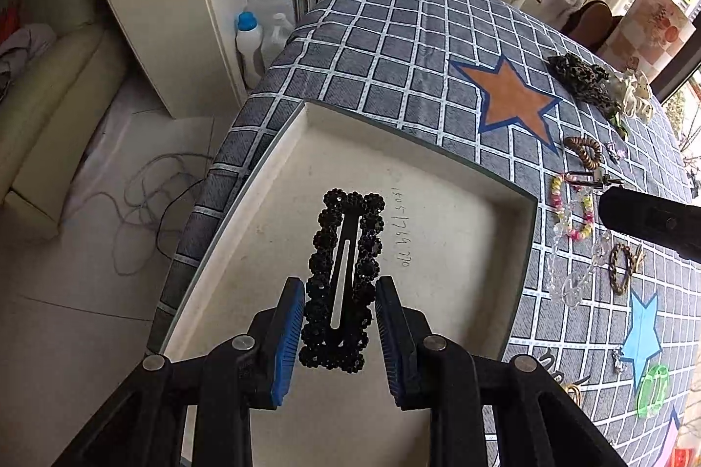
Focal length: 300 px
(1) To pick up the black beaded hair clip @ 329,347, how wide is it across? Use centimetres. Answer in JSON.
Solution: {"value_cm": 2.6}
